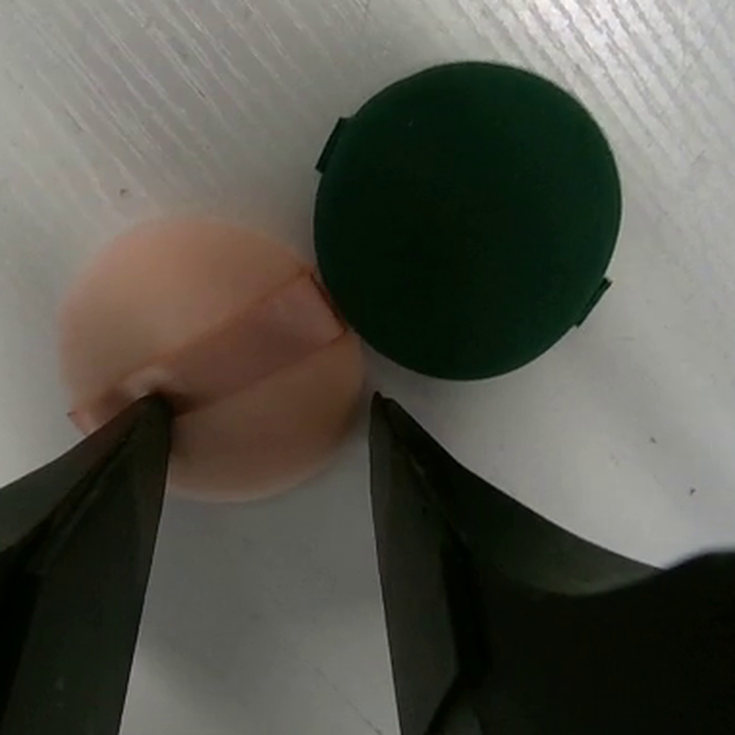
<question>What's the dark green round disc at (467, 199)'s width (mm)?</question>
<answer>51 mm.</answer>
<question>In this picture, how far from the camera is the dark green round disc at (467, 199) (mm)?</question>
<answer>125 mm.</answer>
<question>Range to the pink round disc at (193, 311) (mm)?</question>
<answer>138 mm.</answer>
